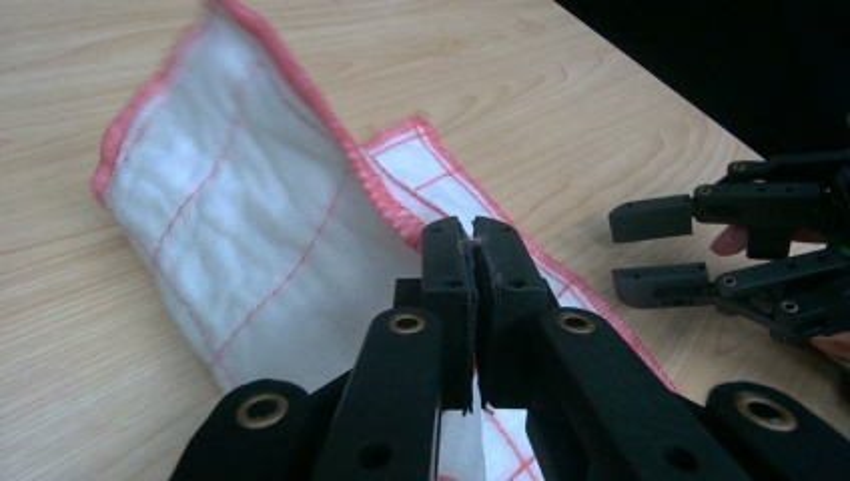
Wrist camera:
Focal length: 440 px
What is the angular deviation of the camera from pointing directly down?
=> 40 deg
